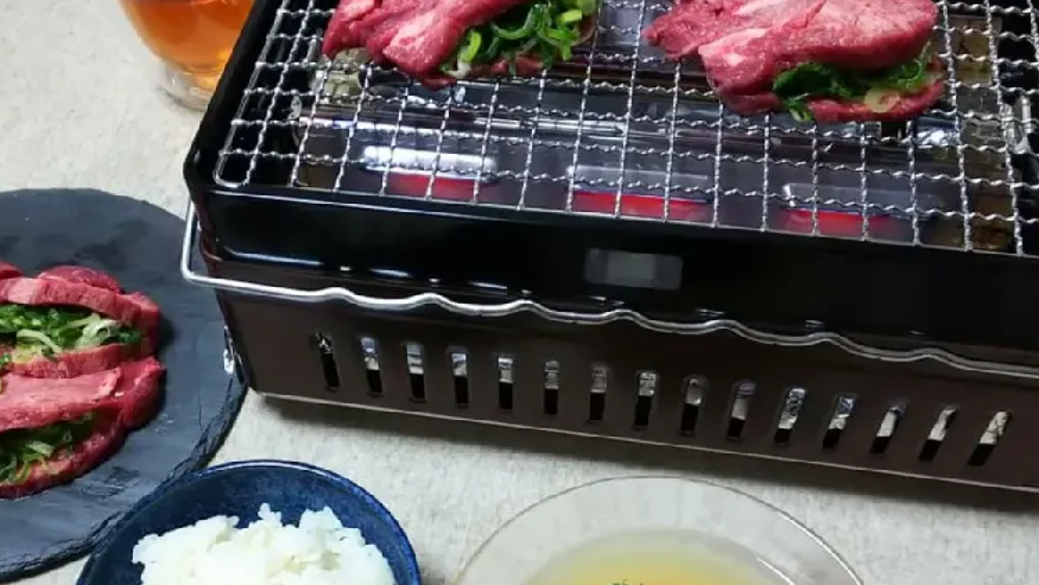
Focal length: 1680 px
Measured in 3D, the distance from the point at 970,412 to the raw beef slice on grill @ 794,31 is six inches.
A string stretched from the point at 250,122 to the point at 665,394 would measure seven inches.
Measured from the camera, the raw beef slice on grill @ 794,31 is twenty-three inches away.
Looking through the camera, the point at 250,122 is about twenty-three inches away.
